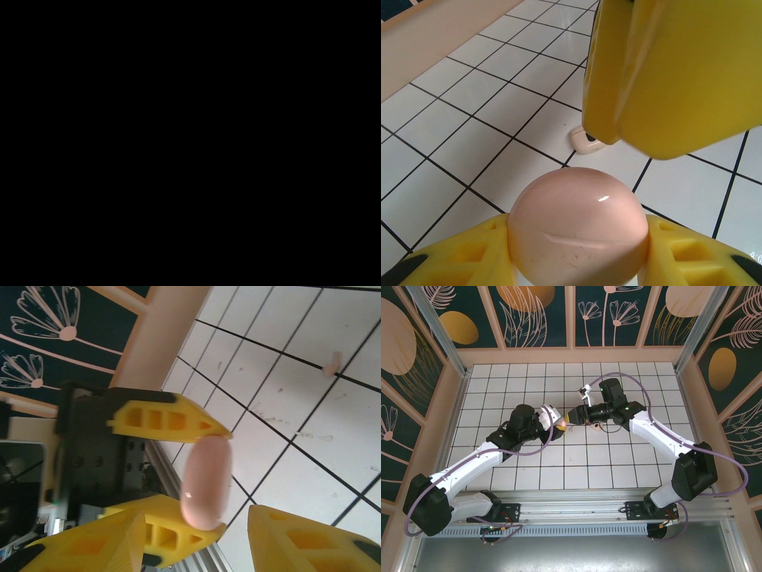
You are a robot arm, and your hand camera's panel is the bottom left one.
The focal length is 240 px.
Let me know the depth of the case near (207,482).
0.106 m.

Tell me the distance between the camera and point (341,325).
0.294 m.

From where this photo was taken, how far away is point (275,530)?
0.068 m.

How far away does point (131,562) sit from the point where this was shot?
0.076 m.

